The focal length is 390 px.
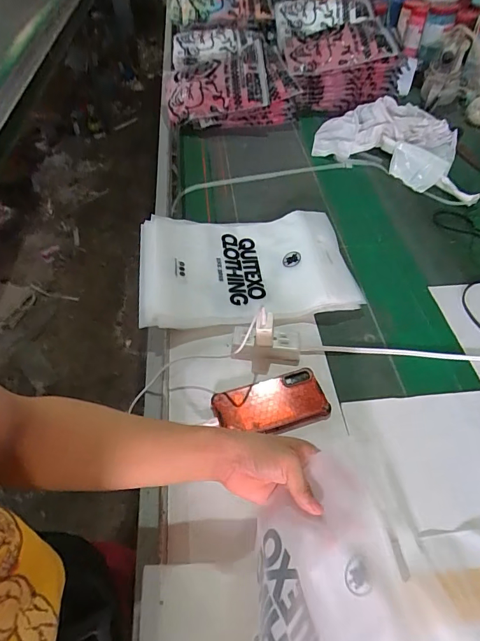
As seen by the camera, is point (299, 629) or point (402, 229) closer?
point (299, 629)

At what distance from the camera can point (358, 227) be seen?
84.3cm

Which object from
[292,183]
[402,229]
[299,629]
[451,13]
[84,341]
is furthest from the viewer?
[84,341]

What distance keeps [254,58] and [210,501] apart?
1.13 m

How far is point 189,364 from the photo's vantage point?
0.64 metres

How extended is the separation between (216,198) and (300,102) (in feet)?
1.61

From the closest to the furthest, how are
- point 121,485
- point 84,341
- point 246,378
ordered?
1. point 121,485
2. point 246,378
3. point 84,341

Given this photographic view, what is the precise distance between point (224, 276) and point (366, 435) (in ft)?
1.24

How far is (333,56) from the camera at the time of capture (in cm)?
117.6

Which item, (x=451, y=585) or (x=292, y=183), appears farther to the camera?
(x=292, y=183)

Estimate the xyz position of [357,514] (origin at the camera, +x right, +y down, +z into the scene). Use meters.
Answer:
(0.125, 0.206, 0.420)

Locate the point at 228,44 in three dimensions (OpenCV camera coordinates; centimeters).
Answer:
(-3.8, -88.3, 126.5)

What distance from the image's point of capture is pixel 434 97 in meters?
1.19

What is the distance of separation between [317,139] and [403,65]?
13.31 inches

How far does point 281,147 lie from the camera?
1.15 m

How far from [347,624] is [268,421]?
247 millimetres

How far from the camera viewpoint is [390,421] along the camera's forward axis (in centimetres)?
57.4

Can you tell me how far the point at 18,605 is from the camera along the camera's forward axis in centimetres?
30.5

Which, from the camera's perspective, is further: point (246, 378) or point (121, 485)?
point (246, 378)

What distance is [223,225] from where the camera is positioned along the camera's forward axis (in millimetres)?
843

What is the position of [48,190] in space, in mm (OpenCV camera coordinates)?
(-1149, -775, 2362)

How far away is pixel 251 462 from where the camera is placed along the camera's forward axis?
0.41m

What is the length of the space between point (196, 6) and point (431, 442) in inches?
55.56
